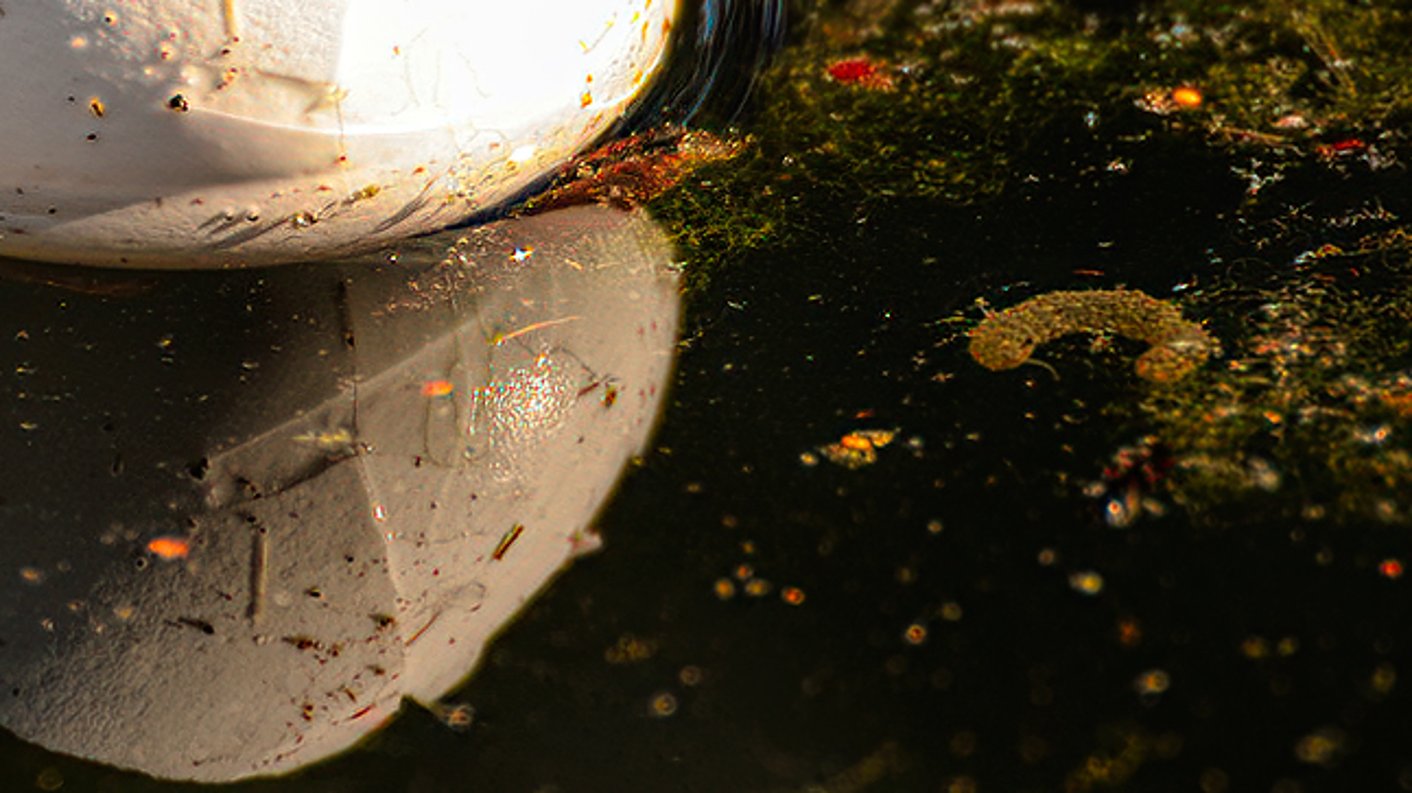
the floating debris seen at [1096, 322] depth (from camera) - 15.5 centimeters
the floating debris seen at [1096, 322] major axis length - 1.0 centimeters
